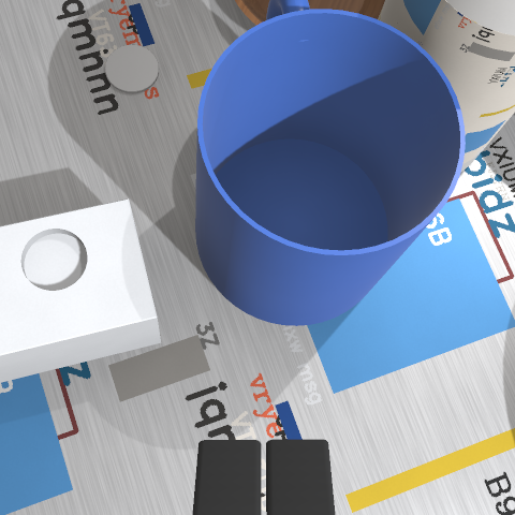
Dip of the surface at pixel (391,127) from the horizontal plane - 90°
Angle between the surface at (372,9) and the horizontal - 45°
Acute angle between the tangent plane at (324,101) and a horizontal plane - 90°
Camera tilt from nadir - 18°
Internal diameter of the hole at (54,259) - 0.02 m
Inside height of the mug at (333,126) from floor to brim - 0.10 m
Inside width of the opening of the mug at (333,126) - 0.08 m
